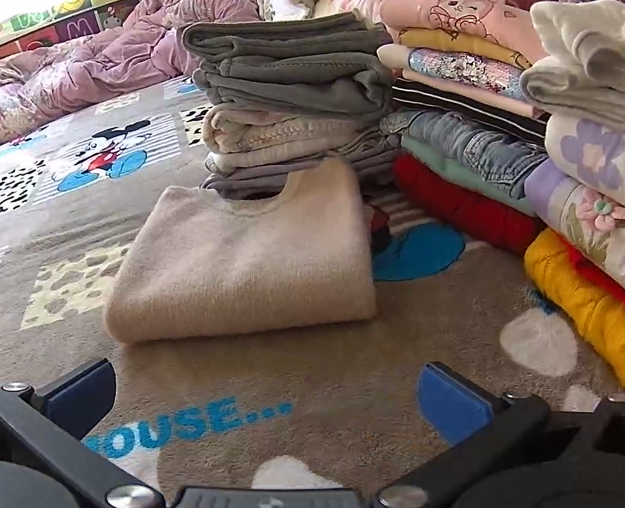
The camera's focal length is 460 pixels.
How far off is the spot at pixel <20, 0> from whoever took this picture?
I'd say 140.8 cm.
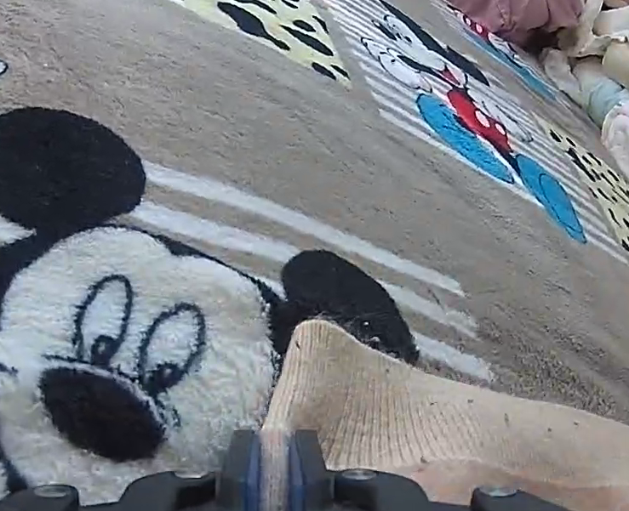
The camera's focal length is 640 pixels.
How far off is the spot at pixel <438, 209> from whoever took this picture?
I'd say 34.2 cm.
